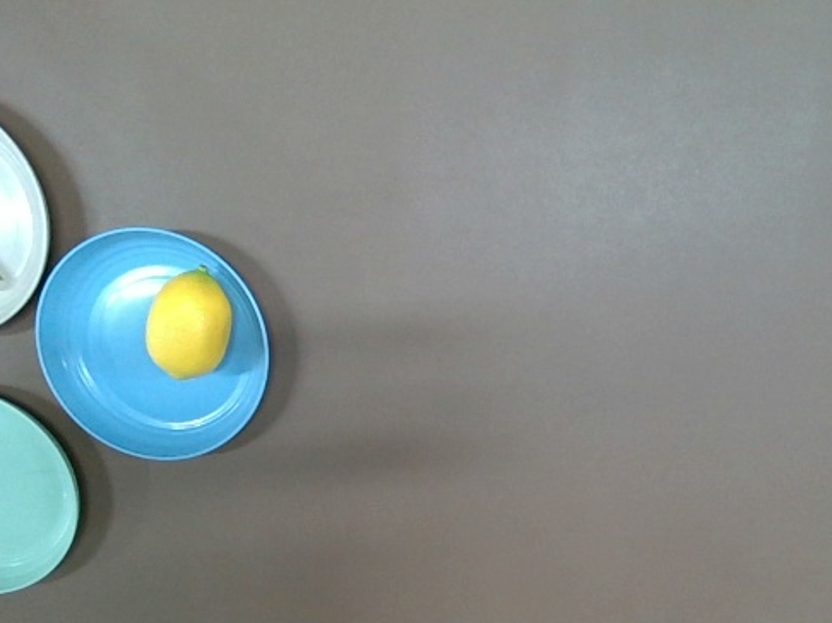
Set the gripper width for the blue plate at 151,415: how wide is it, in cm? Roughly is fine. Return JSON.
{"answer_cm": 20}

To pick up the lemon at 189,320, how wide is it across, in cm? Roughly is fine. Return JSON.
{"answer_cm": 7}

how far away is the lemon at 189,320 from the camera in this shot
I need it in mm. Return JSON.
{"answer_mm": 516}

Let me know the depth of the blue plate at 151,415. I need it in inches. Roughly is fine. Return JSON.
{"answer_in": 23}

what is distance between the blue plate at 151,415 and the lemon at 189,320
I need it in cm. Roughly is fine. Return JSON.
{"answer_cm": 12}

